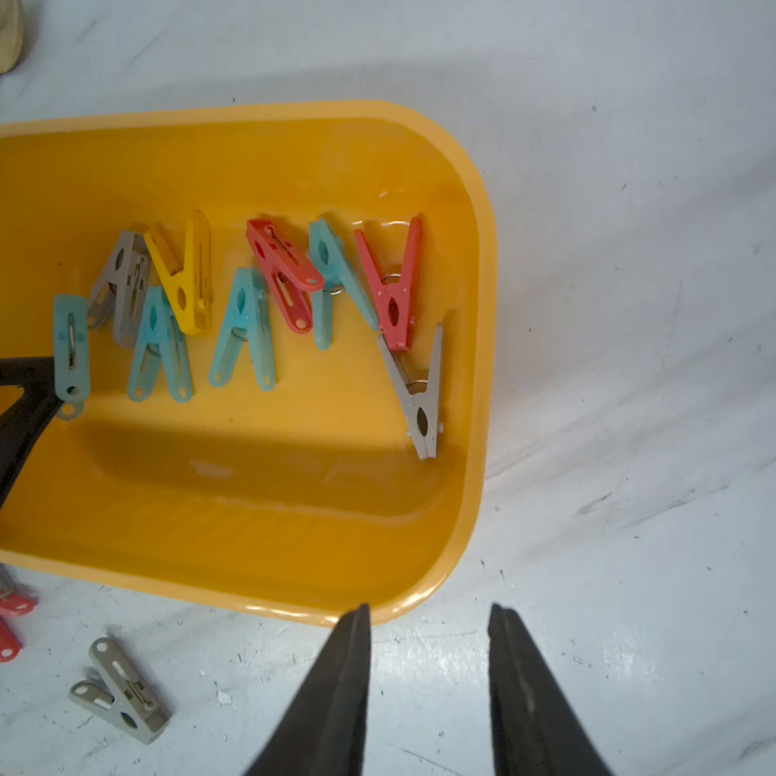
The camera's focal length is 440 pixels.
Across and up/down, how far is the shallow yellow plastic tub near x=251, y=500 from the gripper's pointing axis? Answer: left: 9.0 centimetres, then down: 5.6 centimetres
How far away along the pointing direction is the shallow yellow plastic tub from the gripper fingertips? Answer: 10.6 centimetres
